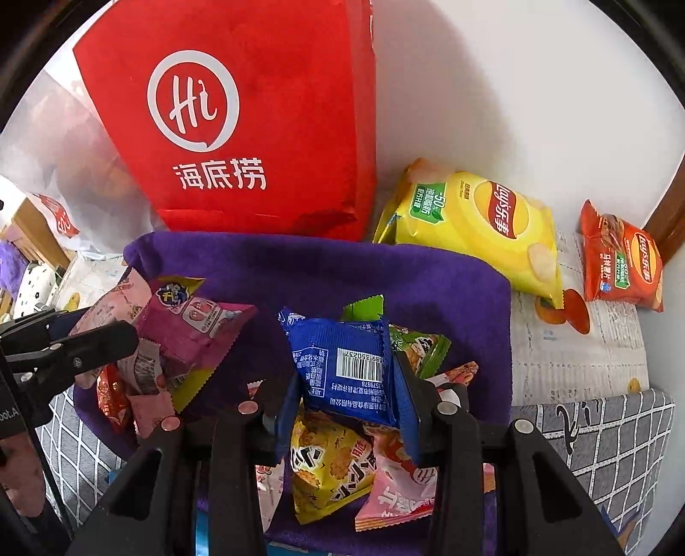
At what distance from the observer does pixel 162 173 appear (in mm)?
176

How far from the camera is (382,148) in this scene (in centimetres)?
24.6

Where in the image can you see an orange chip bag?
[621,261]

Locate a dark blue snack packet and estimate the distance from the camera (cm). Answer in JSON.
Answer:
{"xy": [343, 364], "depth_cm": 10.2}

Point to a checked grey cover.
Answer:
(600, 445)

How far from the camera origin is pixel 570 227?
0.252 meters

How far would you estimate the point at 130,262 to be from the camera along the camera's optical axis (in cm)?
20.4

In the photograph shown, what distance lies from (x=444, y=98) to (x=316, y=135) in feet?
0.493

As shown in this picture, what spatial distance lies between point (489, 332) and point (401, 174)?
19.3 cm

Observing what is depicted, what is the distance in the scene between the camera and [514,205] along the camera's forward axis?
20.5 centimetres

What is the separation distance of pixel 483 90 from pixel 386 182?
0.153 metres

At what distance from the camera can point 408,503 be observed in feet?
0.307

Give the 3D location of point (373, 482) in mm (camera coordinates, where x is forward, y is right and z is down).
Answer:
(118, 15, 106)

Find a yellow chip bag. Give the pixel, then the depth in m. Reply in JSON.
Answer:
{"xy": [484, 231], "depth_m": 0.195}

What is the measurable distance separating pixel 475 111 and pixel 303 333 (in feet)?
0.820

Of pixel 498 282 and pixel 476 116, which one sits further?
pixel 476 116

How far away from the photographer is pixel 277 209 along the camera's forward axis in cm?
19.2

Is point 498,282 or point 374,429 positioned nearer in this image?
point 374,429

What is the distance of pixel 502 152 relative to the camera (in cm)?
21.5

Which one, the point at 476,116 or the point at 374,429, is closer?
the point at 374,429

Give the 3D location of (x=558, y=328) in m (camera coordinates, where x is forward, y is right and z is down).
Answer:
(0.187, 0.198, 0.035)
